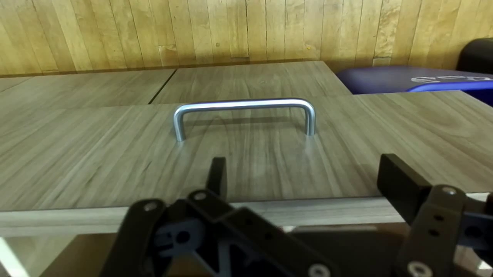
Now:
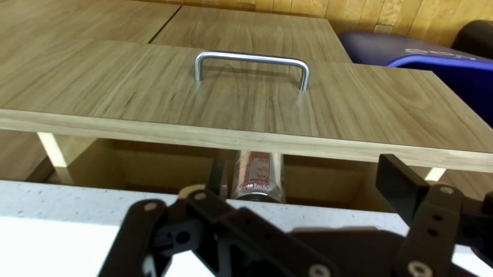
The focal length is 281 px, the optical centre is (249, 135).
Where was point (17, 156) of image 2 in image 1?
out of view
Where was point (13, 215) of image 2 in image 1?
out of view
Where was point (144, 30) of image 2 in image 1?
[137, 97]
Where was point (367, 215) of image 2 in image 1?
out of view
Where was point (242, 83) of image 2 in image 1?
[234, 137]
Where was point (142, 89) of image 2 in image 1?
[110, 161]
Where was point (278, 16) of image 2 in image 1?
[273, 65]
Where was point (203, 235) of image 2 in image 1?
on the gripper
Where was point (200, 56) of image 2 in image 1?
[179, 111]
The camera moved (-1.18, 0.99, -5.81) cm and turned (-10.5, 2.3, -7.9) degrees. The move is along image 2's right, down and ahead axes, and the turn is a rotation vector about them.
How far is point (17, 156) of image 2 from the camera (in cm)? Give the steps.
In image 1: out of view, so can't triangulate
Depth: about 31.3 cm
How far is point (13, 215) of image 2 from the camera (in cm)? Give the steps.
In image 1: out of view, so can't triangulate
Depth: about 22.1 cm
